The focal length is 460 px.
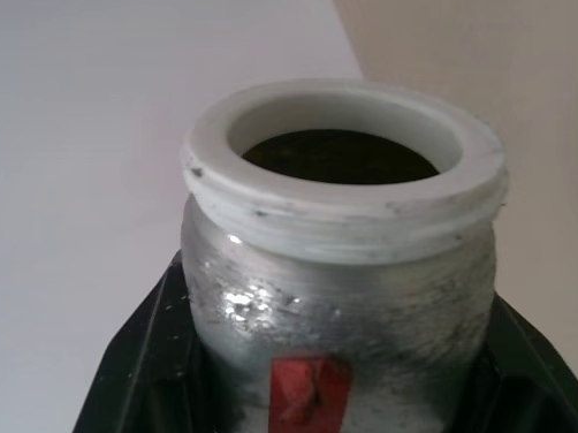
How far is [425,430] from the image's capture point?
6.5 centimetres

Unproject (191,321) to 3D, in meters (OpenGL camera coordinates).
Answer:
(-0.014, -0.016, -0.066)

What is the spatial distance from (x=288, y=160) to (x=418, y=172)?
2.0cm

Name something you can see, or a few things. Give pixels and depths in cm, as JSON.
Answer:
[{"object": "jar", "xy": [344, 291], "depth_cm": 5.3}]

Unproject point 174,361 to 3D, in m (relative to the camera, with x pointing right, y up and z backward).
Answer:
(-0.015, -0.019, -0.060)

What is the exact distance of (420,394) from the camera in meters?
0.061

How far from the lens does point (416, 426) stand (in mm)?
63

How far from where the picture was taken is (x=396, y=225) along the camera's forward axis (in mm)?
51

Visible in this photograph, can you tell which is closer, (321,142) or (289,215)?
(289,215)

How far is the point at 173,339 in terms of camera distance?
63 mm

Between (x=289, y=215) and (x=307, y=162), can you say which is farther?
(x=307, y=162)

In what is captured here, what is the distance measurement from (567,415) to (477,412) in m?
0.011

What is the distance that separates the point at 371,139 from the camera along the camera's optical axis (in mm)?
70

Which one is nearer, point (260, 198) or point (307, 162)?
point (260, 198)

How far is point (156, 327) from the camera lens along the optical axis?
0.065m

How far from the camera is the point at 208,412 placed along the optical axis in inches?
2.59

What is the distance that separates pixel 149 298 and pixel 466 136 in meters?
0.053

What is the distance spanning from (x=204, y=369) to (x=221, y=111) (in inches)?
1.45
